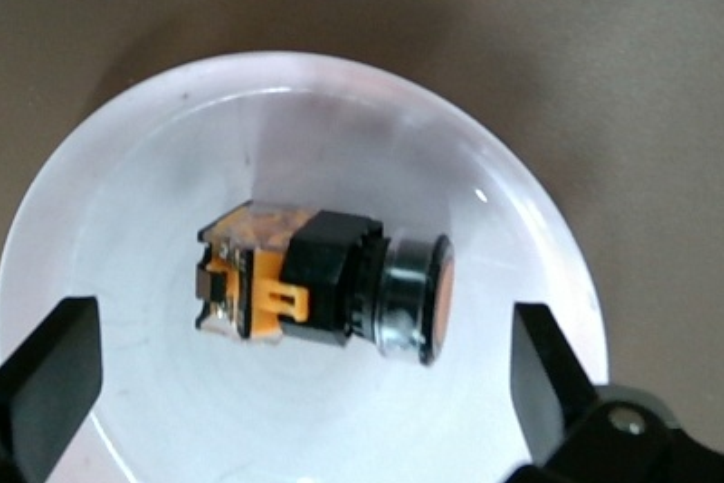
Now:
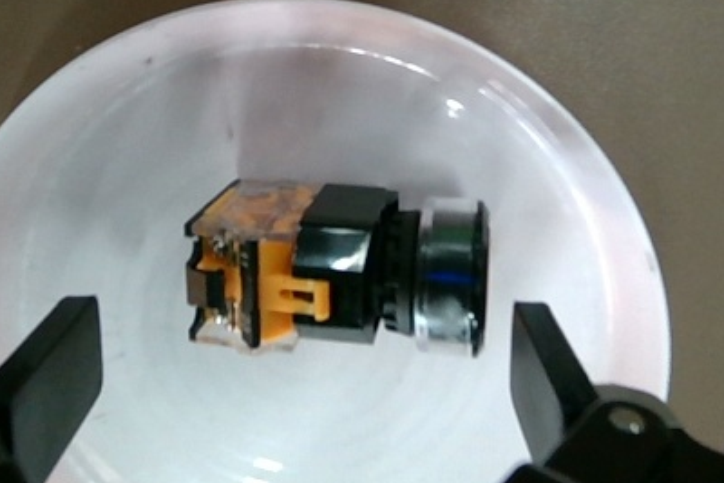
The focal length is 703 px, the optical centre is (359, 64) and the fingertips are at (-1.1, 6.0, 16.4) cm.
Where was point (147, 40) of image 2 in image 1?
[184, 80]
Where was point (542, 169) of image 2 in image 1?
[506, 215]
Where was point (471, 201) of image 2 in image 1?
[434, 234]
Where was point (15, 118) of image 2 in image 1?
[74, 136]
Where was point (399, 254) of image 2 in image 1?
[368, 271]
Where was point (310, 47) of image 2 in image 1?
[317, 95]
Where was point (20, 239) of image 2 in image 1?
[72, 236]
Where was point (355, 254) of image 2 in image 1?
[332, 268]
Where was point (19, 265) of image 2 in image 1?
[69, 256]
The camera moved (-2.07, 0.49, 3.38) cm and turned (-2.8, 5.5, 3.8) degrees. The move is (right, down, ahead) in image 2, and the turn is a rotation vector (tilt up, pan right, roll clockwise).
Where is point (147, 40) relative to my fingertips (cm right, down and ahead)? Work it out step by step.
Same point in image 1: (184, 80)
Lens distortion: small
With the camera's turn undone = (184, 80) rotated by (2.8, -5.5, -3.8) degrees = (111, 60)
Disparity in x = 111 − 147 = -36 px
Pixels from centre = 111 − 359 = -248 px
Depth = (focal length × move right − pixels from centre × move ahead) ÷ disparity = (703 × (-2.07) − (-248) × 3.38) ÷ (-36) = (-1455.21 − (-838.24)) ÷ (-36) = -616.97 ÷ (-36) = 17.1 cm
Right of the camera = (x − centre x) × depth ÷ focal length = (147 − 359) × 17.1 ÷ 703 = -5.2 cm
Down from the camera = (y − centre y) × depth ÷ focal length = (40 − 64) × 17.1 ÷ 703 = -0.6 cm
Offset = (right, down, depth) − fingertips = (-5.2, -0.6, 17.1) − (-1.1, 6.0, 16.4) = (-4.1, -6.6, 0.7) cm
Would closing now pinch that exact spot? no
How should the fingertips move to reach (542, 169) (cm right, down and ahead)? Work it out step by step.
Same point in image 1: (506, 215)
Lens distortion: small
With the camera's turn undone = (506, 215) rotated by (2.8, -5.5, -3.8) degrees = (444, 170)
Disparity in x = 444 − 542 = -98 px
Pixels from centre = 444 − 359 = 85 px
Depth = (focal length × move right − pixels from centre × move ahead) ÷ disparity = (703 × (-2.07) − 85 × 3.38) ÷ (-98) = (-1455.21 − 287.3) ÷ (-98) = -1742.51 ÷ (-98) = 17.8 cm
Right of the camera = (x − centre x) × depth ÷ focal length = (542 − 359) × 17.8 ÷ 703 = 4.6 cm
Down from the camera = (y − centre y) × depth ÷ focal length = (169 − 64) × 17.8 ÷ 703 = 2.7 cm
Offset = (right, down, depth) − fingertips = (4.6, 2.7, 17.8) − (-1.1, 6.0, 16.4) = (5.7, -3.3, 1.4) cm
Would closing now pinch that exact spot? no
